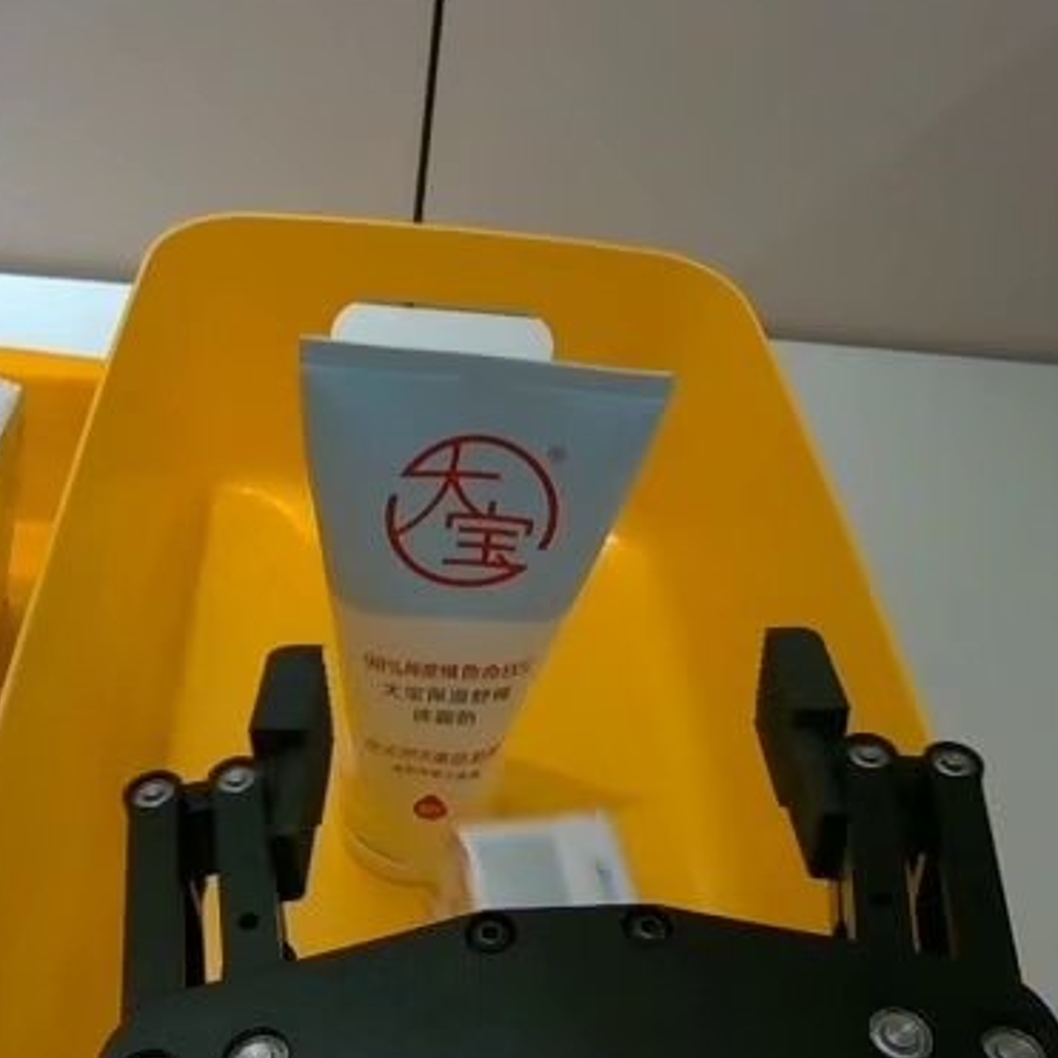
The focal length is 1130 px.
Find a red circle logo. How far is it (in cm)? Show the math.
Position in the image: (477, 509)
Endpoints: (386, 510), (557, 510)
Span in pixels = 557 − 386 = 171 px
Physical span ≈ 3.4 cm
Depth = focal length × physical span / span in pixels = 1130 × 3.4 / 171 = 22.5 cm
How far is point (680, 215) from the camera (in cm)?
51.0
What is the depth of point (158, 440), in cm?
35.5
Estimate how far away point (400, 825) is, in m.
0.298
